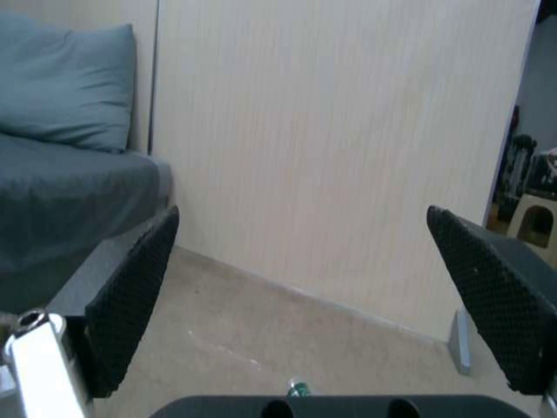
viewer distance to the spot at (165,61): 117.1 centimetres
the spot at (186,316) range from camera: 86.9 centimetres
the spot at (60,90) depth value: 104.3 centimetres
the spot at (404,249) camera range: 99.1 centimetres
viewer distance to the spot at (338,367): 79.0 centimetres
